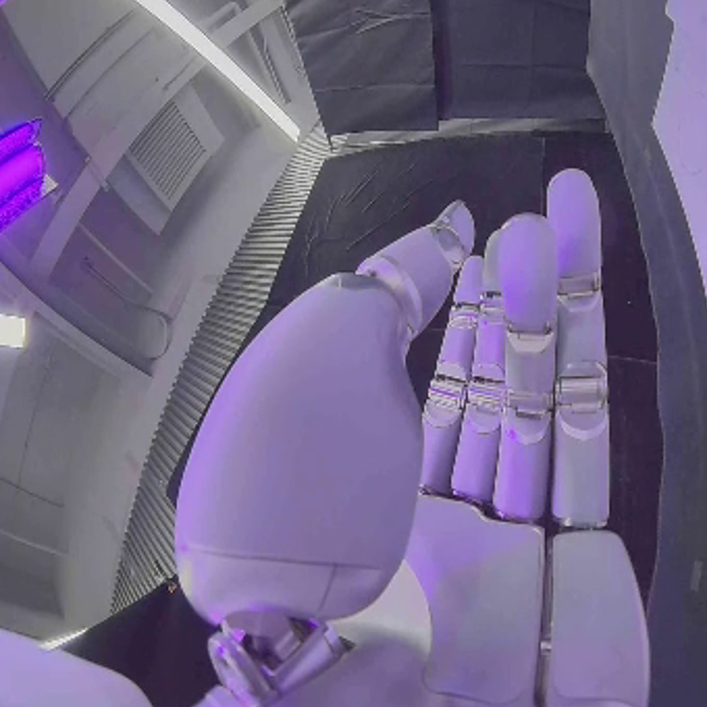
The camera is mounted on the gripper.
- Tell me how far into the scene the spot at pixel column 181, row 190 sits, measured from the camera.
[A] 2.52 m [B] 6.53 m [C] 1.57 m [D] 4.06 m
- C
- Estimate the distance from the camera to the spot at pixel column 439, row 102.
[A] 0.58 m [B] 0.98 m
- B
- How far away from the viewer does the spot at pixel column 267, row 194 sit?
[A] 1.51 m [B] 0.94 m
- A
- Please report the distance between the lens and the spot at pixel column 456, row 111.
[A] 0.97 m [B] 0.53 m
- A
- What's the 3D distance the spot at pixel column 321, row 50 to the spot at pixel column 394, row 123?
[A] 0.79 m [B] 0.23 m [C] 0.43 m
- C
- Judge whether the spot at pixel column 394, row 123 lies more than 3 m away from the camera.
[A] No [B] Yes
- A
